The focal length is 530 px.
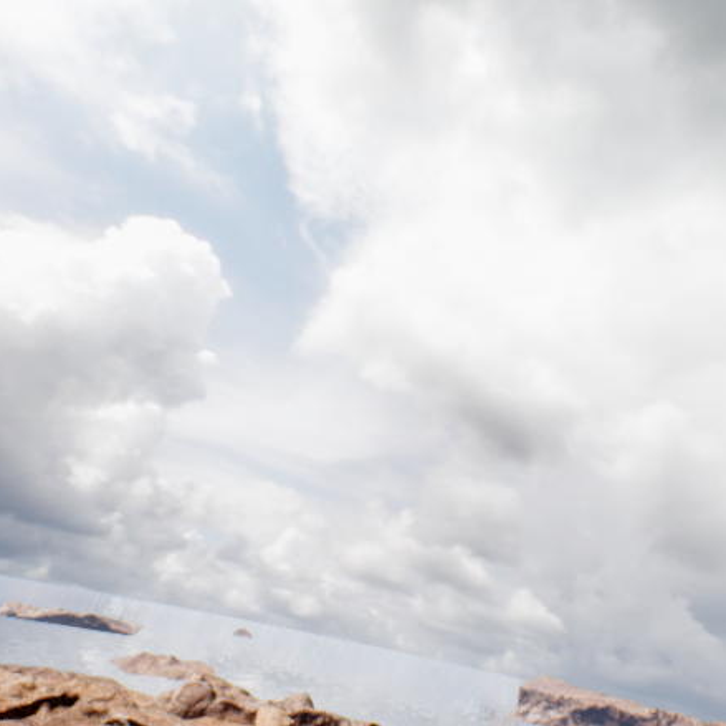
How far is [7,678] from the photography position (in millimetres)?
75804

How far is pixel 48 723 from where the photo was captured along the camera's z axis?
55309 millimetres

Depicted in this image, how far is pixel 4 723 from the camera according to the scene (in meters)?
52.4

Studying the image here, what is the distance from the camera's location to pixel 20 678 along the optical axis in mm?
72056

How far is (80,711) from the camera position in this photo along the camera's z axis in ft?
205

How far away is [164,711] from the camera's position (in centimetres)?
8247

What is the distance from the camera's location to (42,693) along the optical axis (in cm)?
7001

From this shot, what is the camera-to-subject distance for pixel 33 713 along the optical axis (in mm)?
66010
